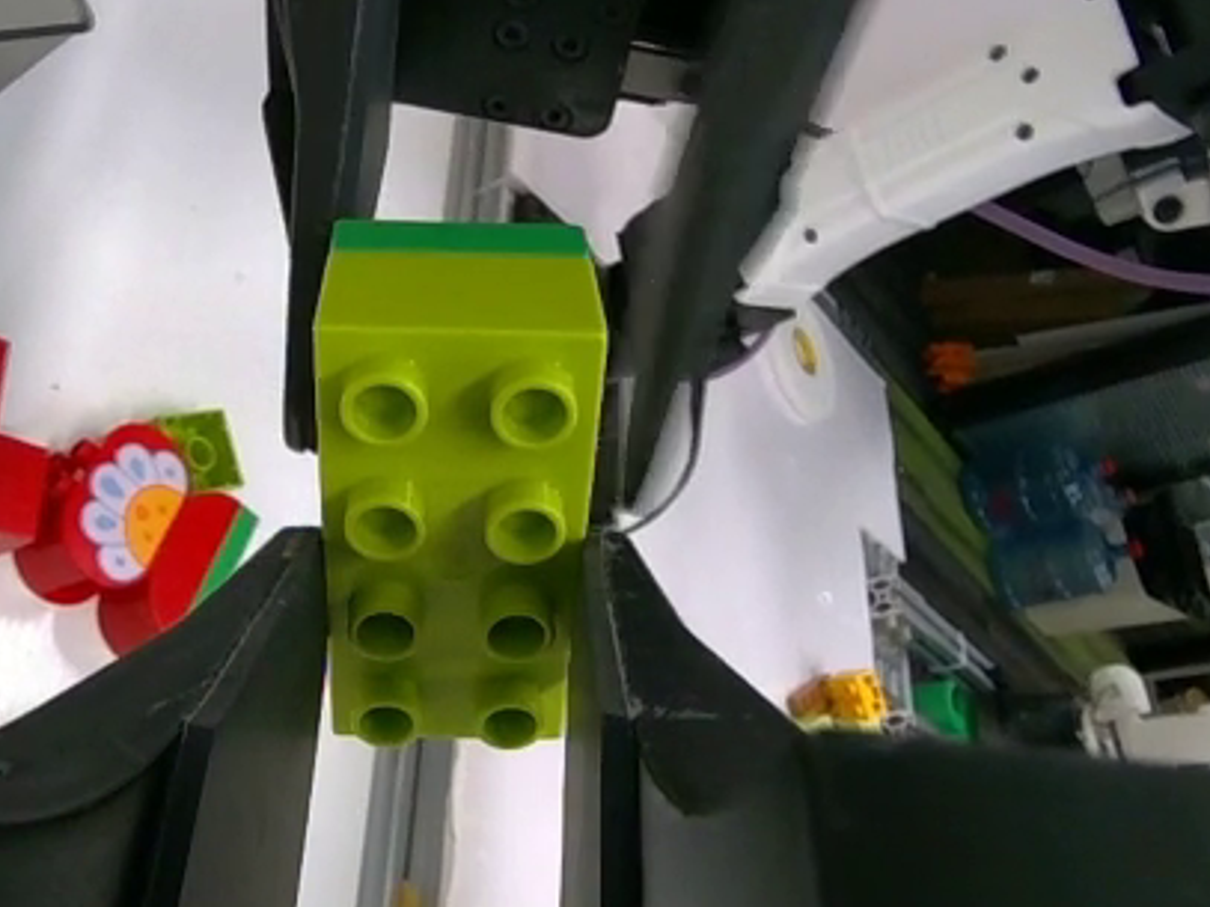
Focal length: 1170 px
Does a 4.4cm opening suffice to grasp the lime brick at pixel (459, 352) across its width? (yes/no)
yes
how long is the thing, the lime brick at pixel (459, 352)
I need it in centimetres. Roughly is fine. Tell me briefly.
Somewhere around 7cm.
